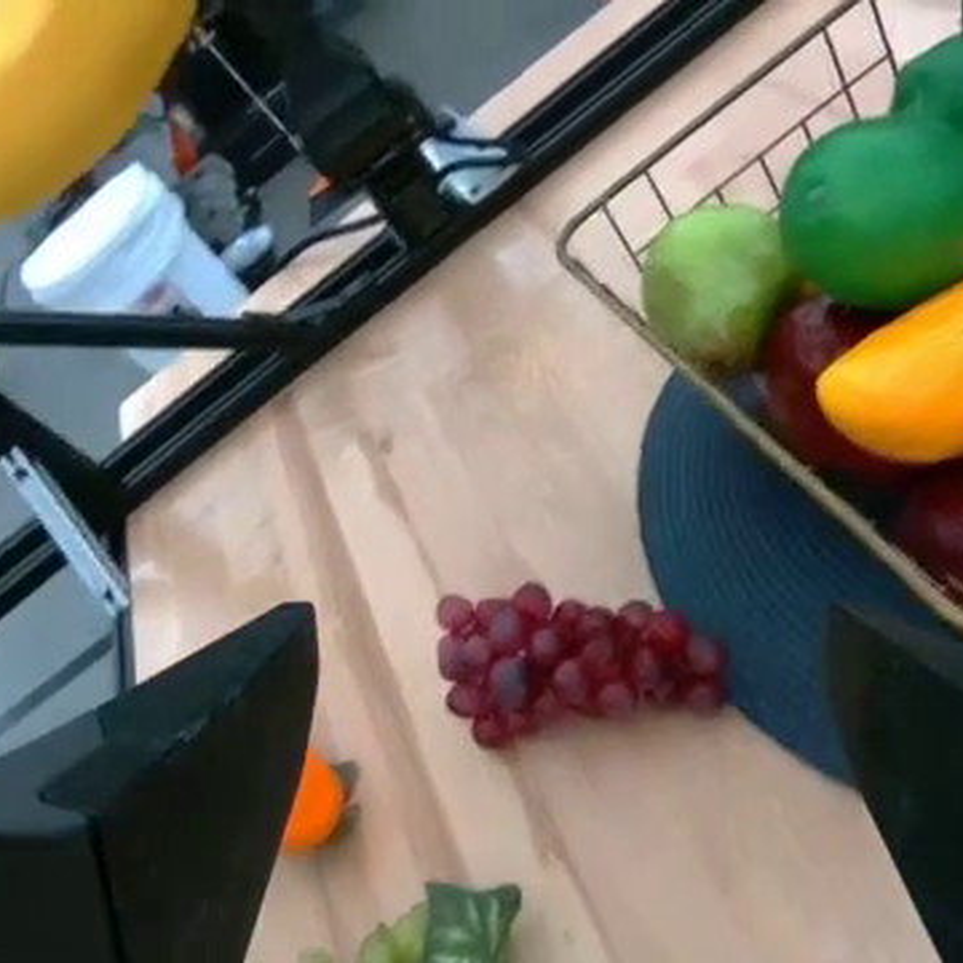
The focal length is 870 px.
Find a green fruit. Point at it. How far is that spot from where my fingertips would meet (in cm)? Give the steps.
Where the fingertips would meet: pixel (565, 634), depth: about 10.9 cm
Green fruit: pixel (892, 209), depth: about 28.8 cm
Forward = object depth - fingertip depth = 28.8 - 10.9 = 17.9 cm
Right of the fingertips: about 12.7 cm
Down from the fingertips: about -11.1 cm
Distance = sqrt(forward^2 + right^2 + down^2) = sqrt(17.9^2 + 12.7^2 + (-11.1)^2) = 24.6 cm
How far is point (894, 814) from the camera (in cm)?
8.8
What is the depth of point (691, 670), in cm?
35.7
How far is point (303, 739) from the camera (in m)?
0.099
